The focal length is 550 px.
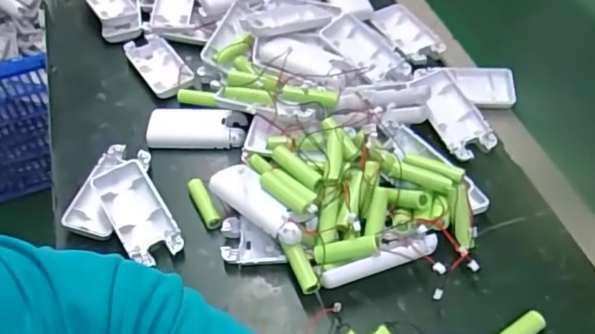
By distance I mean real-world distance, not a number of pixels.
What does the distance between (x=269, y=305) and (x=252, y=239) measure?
60 mm

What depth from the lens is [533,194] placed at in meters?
0.487

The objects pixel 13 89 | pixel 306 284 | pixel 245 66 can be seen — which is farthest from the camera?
pixel 13 89

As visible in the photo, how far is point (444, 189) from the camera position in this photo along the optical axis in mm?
443

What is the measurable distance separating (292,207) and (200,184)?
0.102 meters

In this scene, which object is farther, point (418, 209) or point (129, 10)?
point (129, 10)

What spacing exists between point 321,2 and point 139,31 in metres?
0.209

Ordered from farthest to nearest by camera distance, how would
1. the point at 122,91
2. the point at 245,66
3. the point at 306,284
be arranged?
the point at 122,91 > the point at 245,66 > the point at 306,284

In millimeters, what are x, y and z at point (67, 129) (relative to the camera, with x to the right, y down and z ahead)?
(-232, -37, 552)

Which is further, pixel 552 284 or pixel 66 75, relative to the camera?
pixel 66 75

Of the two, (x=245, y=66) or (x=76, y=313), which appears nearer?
(x=76, y=313)

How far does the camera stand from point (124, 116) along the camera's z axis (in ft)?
1.847

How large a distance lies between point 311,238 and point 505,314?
0.157m

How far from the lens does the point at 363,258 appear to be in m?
0.407

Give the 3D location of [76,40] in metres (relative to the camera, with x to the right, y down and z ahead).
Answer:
(-0.262, -0.150, 0.654)

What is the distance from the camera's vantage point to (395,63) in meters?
0.560

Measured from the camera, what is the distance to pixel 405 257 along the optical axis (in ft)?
1.359

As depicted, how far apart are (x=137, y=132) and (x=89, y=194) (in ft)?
0.297

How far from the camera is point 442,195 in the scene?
444mm

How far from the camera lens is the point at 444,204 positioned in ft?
1.438

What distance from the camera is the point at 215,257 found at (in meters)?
0.459

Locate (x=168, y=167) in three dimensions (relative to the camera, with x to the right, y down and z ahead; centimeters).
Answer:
(-12.4, 0.0, 52.5)

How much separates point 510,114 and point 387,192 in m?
0.174
